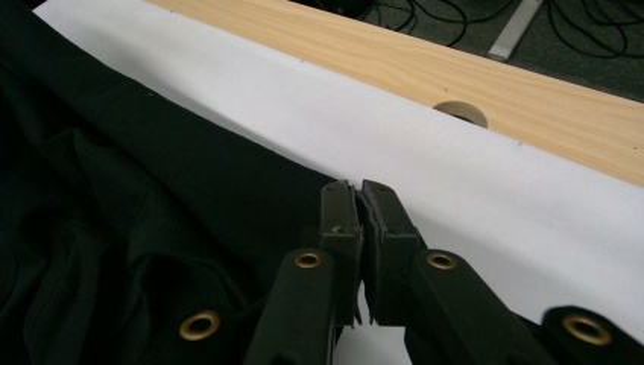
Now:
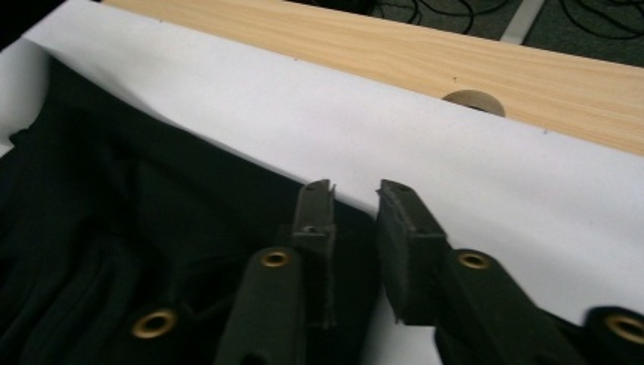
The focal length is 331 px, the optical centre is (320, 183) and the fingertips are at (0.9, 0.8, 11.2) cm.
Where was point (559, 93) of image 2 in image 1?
[535, 110]
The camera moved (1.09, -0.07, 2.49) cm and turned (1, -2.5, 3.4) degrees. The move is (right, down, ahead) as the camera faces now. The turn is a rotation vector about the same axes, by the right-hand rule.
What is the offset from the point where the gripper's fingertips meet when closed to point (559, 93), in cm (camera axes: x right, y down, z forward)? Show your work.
Match in image 1: (535, 110)
Lens distortion: small
With the camera's turn undone = (535, 110) rotated by (-1, 2.5, -3.4) degrees = (550, 101)
Parallax in x = 550 - 559 = -9 px, too small to triangulate
Depth by eye ≈ 23.8 cm
Right of the camera ≈ 17.4 cm
Down from the camera ≈ -6.6 cm
Offset = (right, down, depth) - fingertips = (17.4, -6.6, 23.8) - (0.9, 0.8, 11.2) = (16.5, -7.4, 12.6) cm
Between the fingers? no
